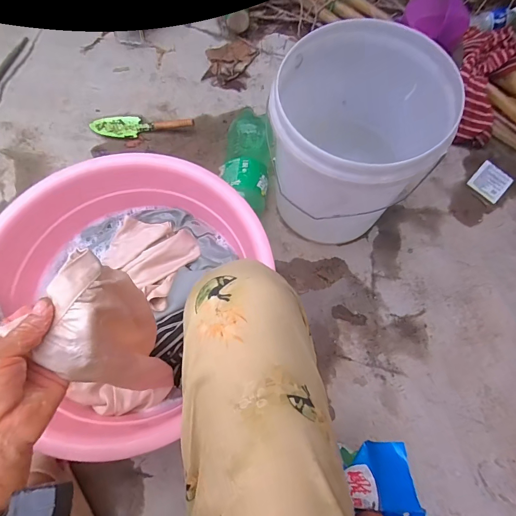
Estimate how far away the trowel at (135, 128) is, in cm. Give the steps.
Opposite edges: (89, 125), (193, 125)
Real size ≈ 26.9 cm
Apparent size = 193 − 89 = 104 px
Focal length ≈ 340 px
Depth = focal length × real size ÷ apparent size = 340 × 26.9 ÷ 104 = 87.9 cm
